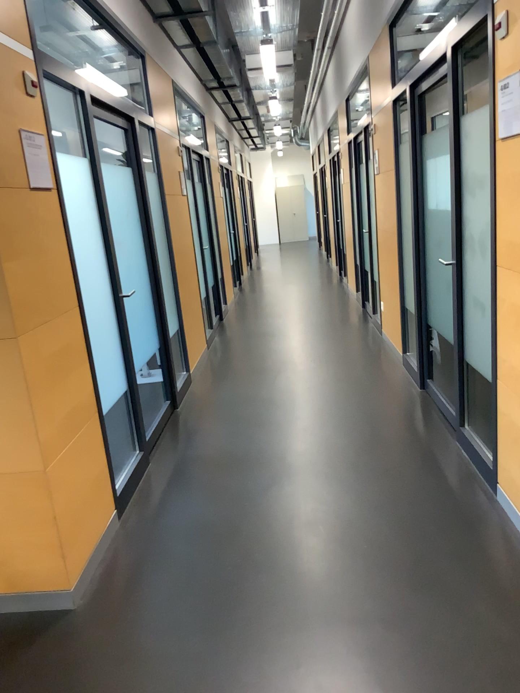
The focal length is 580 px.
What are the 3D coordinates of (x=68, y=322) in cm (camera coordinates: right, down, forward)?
(-81, -9, 242)

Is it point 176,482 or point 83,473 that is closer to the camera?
point 83,473

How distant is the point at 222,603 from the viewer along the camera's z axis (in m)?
2.15

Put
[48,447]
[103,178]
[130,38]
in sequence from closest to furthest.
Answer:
1. [48,447]
2. [103,178]
3. [130,38]

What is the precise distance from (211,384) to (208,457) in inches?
53.2

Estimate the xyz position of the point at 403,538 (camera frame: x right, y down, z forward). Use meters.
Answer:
(0.60, 0.82, 2.43)

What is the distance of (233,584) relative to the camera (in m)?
2.25

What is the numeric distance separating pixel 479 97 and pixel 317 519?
195 centimetres

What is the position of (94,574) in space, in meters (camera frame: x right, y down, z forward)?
(-0.69, 0.95, 2.39)

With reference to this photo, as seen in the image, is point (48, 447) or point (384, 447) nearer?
point (48, 447)

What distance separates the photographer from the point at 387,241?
478 cm

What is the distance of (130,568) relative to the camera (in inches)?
95.4

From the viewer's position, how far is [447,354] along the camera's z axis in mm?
3887

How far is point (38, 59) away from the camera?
231 cm

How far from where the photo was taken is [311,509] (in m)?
2.74

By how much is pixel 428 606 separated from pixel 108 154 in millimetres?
2817

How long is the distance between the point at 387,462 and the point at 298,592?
44.7 inches

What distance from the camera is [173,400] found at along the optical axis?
429 cm

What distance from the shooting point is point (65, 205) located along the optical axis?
2516 millimetres

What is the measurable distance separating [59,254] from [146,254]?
1.67m

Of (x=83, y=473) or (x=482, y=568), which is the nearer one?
(x=482, y=568)

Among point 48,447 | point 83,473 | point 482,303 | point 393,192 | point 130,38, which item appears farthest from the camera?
point 393,192

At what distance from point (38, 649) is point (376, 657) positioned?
1171 millimetres
